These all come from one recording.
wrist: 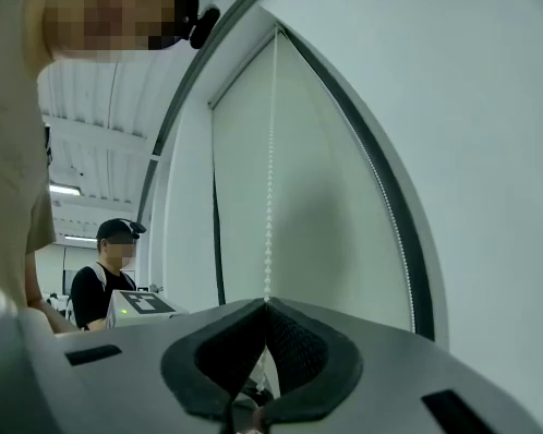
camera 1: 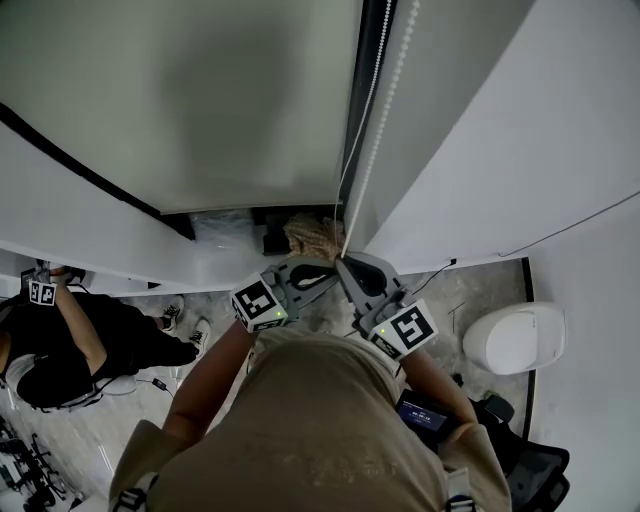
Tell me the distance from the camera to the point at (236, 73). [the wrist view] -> The range from the camera to the point at (236, 73) is 91.7 cm.
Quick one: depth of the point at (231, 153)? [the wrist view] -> The point at (231, 153) is at a depth of 80.8 cm.
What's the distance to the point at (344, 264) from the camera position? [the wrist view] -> The depth of the point at (344, 264) is 37.9 cm.
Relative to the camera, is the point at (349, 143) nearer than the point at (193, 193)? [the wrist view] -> yep
